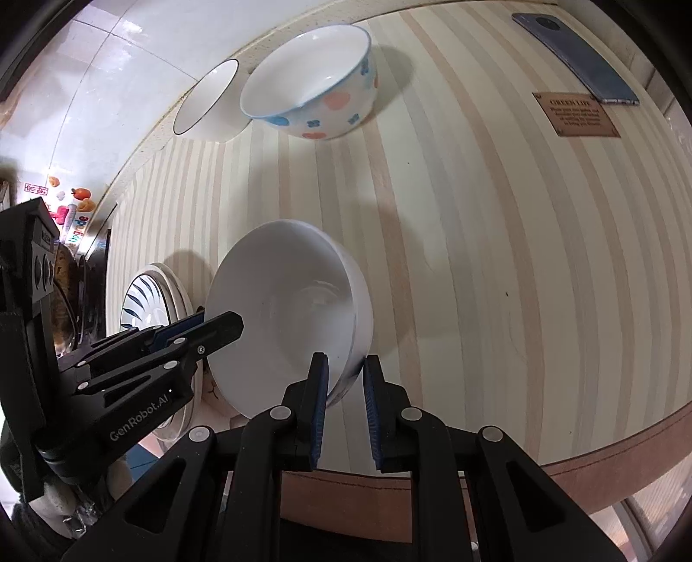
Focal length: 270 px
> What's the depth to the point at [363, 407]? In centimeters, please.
That's 17.5 centimeters.
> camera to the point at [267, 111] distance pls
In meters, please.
About 0.183 meters from the camera.
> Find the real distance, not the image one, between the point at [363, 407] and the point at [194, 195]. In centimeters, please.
Roughly 29.9 centimeters in a straight line.
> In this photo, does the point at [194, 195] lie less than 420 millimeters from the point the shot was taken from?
yes
